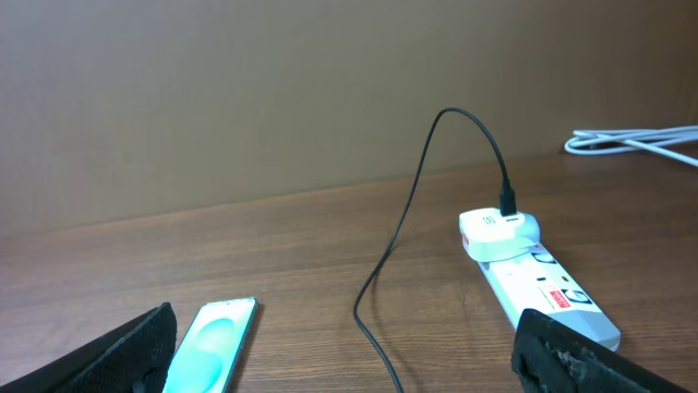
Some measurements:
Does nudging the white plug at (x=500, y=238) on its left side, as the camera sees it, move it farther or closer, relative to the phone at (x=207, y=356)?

Farther

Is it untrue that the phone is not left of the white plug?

Yes

